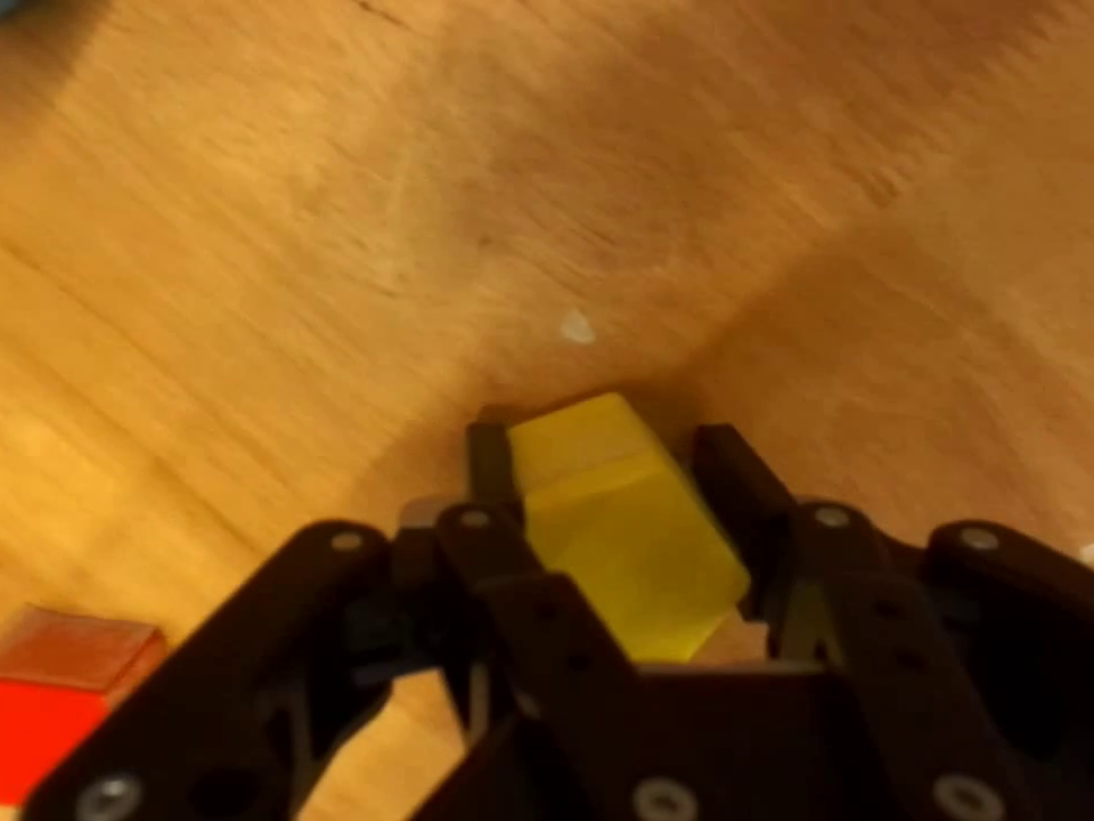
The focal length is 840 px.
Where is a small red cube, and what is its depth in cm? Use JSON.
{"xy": [27, 718], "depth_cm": 19.8}
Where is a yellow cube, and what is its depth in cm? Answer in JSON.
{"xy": [630, 537], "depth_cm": 14.2}
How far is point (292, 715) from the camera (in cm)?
9.9
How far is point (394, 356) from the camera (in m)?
0.181
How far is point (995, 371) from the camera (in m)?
0.161
